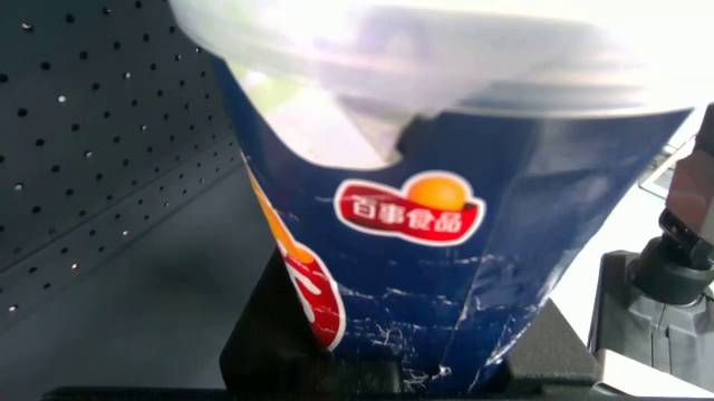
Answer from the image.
From this vantage point, how far off is point column 669, row 292? Round it.
approximately 45 centimeters

Find the depth of point column 633, row 379. Round it.
approximately 39 centimeters

Work out how far point column 611, row 368 is from the camera's viewpoint. Round it.
approximately 39 centimeters

dist point column 611, row 368 to point column 633, row 379? Round it.
approximately 2 centimeters

